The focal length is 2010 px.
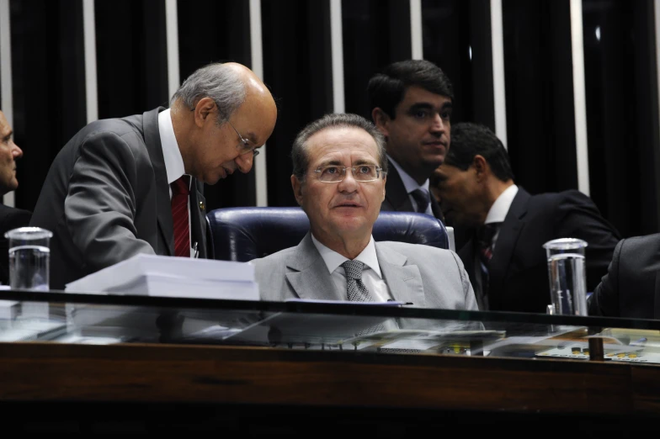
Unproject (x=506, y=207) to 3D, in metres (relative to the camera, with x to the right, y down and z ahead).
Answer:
(0.74, -0.05, 8.39)

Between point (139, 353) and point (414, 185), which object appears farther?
point (414, 185)

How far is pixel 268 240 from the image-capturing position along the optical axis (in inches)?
217

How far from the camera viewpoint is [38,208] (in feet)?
17.2

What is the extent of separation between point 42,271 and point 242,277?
1.05 ft

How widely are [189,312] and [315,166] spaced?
8.77 ft

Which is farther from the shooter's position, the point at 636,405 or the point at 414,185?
the point at 414,185

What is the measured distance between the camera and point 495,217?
8.40 meters

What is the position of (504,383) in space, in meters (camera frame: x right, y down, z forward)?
(0.26, 0.24, 2.98)

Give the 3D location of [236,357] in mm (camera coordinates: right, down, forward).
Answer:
(-129, 190, 2785)

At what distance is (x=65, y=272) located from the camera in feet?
16.8

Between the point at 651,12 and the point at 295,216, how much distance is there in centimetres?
446

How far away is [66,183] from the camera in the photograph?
5.21 m

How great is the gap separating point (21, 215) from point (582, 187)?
3326 millimetres

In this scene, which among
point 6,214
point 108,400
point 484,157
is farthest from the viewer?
point 484,157

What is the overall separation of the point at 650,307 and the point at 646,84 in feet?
15.7

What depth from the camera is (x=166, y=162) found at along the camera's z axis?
18.0 ft

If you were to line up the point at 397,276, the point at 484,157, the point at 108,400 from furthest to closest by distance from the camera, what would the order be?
the point at 484,157, the point at 397,276, the point at 108,400

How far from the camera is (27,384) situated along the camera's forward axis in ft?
8.58

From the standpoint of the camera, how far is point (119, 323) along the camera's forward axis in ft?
8.90

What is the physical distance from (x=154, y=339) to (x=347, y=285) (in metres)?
2.30

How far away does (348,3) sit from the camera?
31.1 ft

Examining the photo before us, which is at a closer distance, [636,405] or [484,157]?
[636,405]
